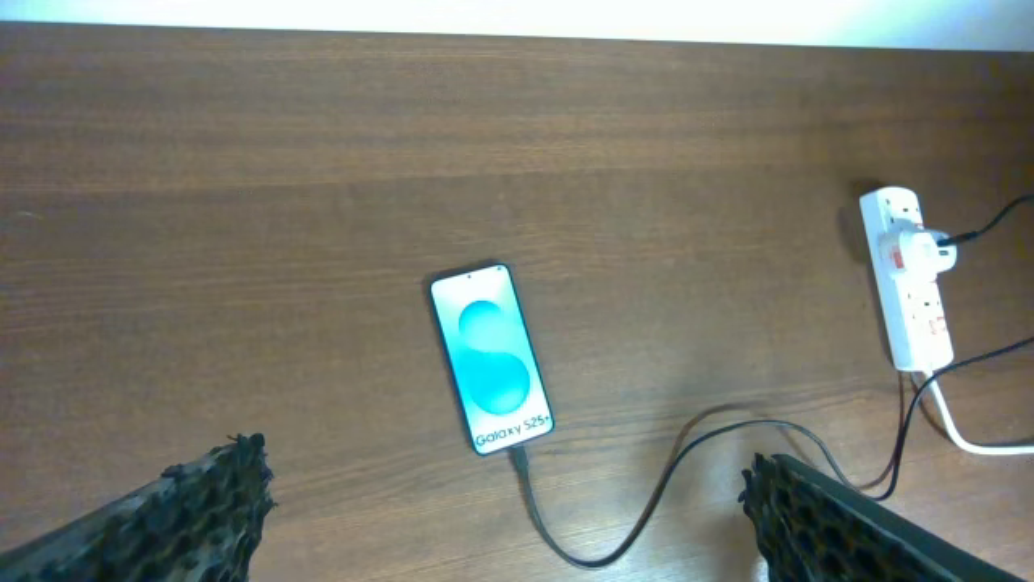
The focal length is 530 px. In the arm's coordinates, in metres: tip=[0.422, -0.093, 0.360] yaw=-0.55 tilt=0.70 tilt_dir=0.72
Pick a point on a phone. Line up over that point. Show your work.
Phone: at (496, 379)
Spot straight below the gripper: (409, 417)
Error right in the image ≈ 0.073 m
Error up in the image ≈ 0.034 m
Image right, in the arm's axes = (cos(yaw), sin(yaw)) = (cos(-0.55), sin(-0.55)) = (0.853, -0.523)
Image up, in the arm's axes = (-sin(yaw), cos(yaw)) = (0.523, 0.853)
Move = error right × image right + error up × image up = 0.073 × (0.853, -0.523) + 0.034 × (0.523, 0.853) = (0.080, -0.009) m
Goal = tip + move = (0.422, -0.093) + (0.080, -0.009) = (0.502, -0.102) m
Length of the move = √(0.080² + (-0.009)²) = 0.081 m
Lined up already (within 0.02 m)? 0.081 ≥ 0.02, so no
